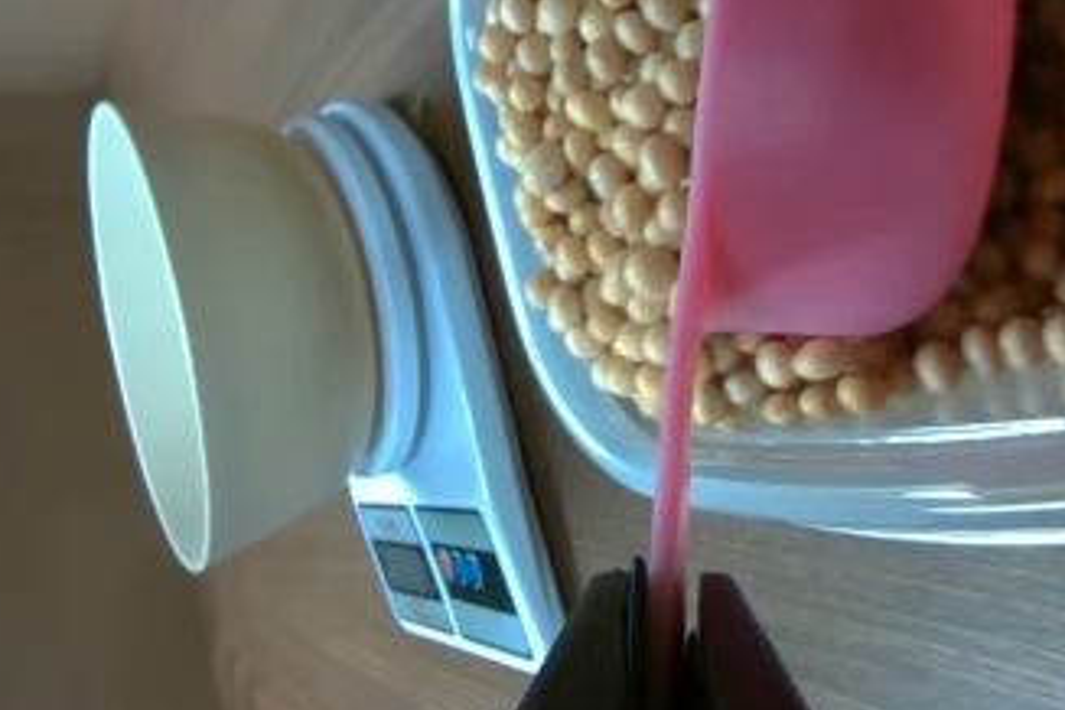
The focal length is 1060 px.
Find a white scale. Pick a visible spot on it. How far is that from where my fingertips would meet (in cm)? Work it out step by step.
Where the fingertips would meet: at (664, 627), depth ≈ 9.5 cm
White scale: at (441, 499), depth ≈ 38.4 cm
Ahead = object depth - fingertip depth = 38.4 - 9.5 = 28.9 cm
Right of the fingertips ≈ -8.2 cm
Down from the fingertips ≈ 6.0 cm
Distance = √(ahead² + right² + down²) = √(28.9² + (-8.2)² + 6.0²) = 30.6 cm
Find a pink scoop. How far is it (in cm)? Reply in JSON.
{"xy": [861, 27], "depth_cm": 11.0}
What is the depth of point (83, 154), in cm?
108.5
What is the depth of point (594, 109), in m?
0.17
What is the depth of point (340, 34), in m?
0.46
